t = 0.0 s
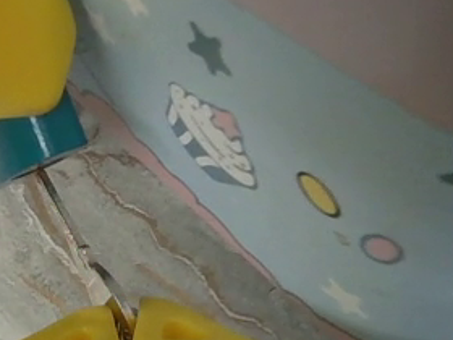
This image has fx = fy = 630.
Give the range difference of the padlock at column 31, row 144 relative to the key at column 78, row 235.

Something like -0.069 meters.

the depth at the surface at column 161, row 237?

It's roughly 0.156 meters from the lens.

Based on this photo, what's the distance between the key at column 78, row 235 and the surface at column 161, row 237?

~0.020 meters

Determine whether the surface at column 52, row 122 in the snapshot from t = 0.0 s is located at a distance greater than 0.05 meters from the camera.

Yes

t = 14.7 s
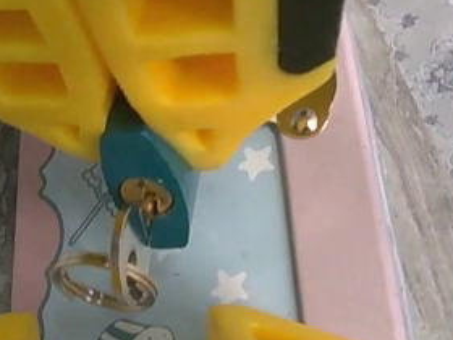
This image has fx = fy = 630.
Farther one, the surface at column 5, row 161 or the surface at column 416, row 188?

The surface at column 416, row 188 is farther.

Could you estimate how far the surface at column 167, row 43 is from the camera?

Depth: 0.065 meters.

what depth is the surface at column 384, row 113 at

The surface at column 384, row 113 sits about 0.483 meters away.

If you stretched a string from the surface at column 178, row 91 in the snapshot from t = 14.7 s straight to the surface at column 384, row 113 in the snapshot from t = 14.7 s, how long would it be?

The distance is about 0.424 meters.

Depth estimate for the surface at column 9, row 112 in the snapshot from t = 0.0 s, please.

The depth is 0.077 meters.

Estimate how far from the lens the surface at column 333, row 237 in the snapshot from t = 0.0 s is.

Depth: 0.083 meters.

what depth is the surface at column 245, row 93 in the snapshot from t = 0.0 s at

0.073 meters from the camera.

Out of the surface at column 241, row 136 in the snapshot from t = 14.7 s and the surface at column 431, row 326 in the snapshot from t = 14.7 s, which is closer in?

The nearer one is the surface at column 241, row 136 in the snapshot from t = 14.7 s.

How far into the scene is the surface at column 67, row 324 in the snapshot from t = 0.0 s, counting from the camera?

0.084 meters or so.

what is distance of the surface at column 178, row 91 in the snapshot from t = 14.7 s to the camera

The depth is 0.078 meters.

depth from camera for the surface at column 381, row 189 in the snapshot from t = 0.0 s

Close to 0.069 meters.

